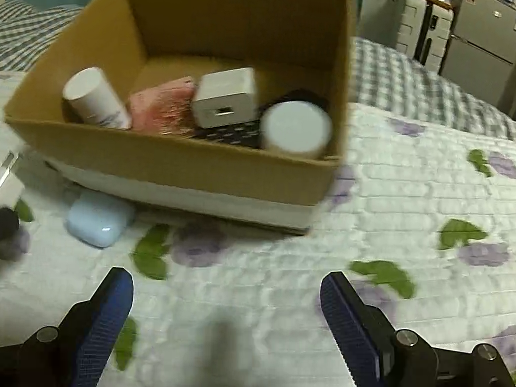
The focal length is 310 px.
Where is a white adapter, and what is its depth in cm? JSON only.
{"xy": [225, 96], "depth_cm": 23.3}
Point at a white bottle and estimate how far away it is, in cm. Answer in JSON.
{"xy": [96, 97], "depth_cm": 21.9}
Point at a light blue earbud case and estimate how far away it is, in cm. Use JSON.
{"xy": [97, 218], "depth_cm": 21.9}
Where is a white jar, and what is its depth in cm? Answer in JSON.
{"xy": [296, 127], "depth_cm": 14.6}
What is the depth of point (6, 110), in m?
0.169
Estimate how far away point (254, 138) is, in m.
0.235
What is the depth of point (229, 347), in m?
0.166
